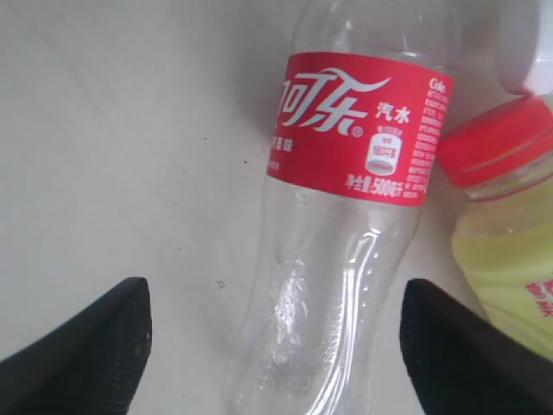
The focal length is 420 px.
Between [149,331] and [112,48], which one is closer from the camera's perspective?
[149,331]

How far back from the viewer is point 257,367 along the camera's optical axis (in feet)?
0.685

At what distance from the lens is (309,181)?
14.0 centimetres

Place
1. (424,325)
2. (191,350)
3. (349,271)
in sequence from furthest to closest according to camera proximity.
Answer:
(191,350) > (349,271) > (424,325)

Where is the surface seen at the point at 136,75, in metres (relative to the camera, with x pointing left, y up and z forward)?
(0.065, 0.054, 0.201)

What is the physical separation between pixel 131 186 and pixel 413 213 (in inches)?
5.21

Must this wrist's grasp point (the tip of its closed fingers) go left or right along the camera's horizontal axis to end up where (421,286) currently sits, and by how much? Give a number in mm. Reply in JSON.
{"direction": "right", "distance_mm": 38}

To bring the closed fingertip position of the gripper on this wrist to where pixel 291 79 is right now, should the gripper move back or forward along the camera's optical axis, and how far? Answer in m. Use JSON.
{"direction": "forward", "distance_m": 0.031}

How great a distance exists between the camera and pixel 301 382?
20.4cm

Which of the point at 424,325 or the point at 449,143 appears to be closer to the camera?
the point at 424,325

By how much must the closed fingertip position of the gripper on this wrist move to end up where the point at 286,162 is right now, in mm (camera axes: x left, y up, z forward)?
(-4, 41, 26)

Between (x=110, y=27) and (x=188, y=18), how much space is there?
0.124 feet

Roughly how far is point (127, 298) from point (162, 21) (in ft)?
0.462

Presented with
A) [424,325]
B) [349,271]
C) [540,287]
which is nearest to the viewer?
[424,325]

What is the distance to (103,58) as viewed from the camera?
7.93 inches

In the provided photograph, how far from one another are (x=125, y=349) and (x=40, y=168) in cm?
15.5

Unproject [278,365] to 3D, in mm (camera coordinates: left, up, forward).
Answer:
(-2, -83, 204)

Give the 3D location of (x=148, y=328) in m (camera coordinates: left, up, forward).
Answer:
(0.033, -0.035, 0.110)

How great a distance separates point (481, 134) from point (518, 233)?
0.110ft

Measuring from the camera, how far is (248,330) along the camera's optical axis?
0.209 meters

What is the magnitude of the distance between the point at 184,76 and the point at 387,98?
10.4 cm

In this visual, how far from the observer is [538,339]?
14.2 centimetres

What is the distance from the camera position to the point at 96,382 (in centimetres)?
7.9

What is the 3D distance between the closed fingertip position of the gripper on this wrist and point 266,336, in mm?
94

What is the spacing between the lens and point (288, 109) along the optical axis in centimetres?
14.9

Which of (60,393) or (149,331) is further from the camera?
(149,331)

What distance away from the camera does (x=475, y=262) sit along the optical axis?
0.150m
